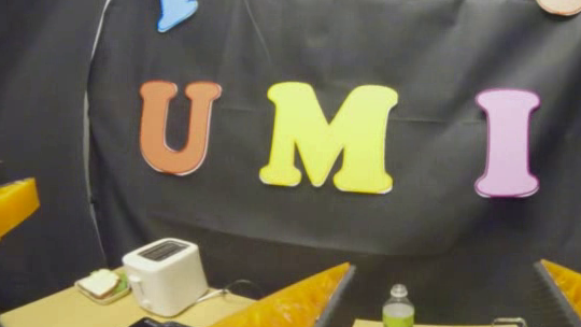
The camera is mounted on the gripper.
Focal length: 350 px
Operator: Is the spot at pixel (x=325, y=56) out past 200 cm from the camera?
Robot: No.
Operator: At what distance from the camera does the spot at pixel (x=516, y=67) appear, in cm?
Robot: 71.7
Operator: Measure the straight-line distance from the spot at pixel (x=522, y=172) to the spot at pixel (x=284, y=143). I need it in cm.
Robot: 63.8
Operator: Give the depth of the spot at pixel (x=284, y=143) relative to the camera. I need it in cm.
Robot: 95.6
